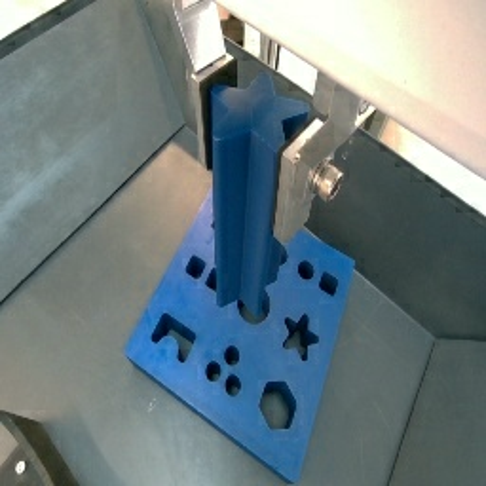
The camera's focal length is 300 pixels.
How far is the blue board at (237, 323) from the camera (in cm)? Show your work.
Actual size ~ 22.8 cm
Edge pixels: (162, 282), (327, 372)
Size in the image = sqrt((327 - 162)**2 + (372 - 282)**2) = 188 px
Depth = focal length * actual size / size in the image = 300 * 22.8 / 188 = 36.4 cm
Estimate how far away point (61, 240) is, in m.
0.47
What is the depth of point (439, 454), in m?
0.34
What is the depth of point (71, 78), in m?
0.47
